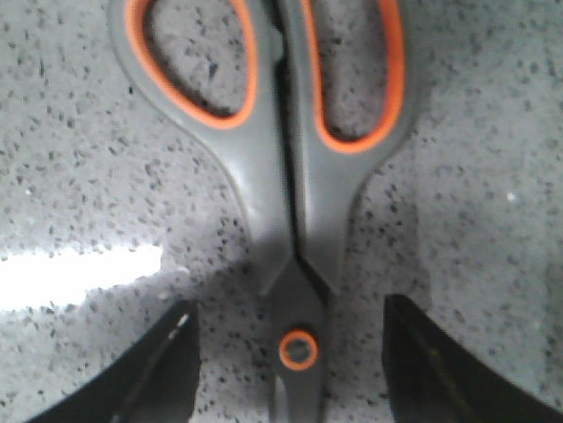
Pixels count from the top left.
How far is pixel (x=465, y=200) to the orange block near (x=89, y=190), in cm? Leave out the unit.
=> No orange block in this image.
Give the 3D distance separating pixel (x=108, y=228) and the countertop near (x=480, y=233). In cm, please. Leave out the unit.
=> 10.6
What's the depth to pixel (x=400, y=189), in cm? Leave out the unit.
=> 13.4
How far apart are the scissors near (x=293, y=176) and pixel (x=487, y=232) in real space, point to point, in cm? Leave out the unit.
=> 6.0
